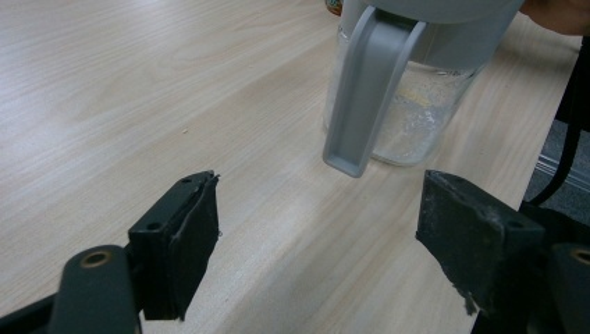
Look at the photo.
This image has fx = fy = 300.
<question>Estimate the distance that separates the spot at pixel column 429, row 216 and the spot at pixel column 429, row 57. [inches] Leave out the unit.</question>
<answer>2.9</answer>
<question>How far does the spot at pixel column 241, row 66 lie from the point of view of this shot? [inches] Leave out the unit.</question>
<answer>9.6</answer>
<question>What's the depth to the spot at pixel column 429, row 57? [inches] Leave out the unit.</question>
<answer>5.0</answer>
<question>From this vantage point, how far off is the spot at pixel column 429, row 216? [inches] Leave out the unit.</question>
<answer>3.6</answer>
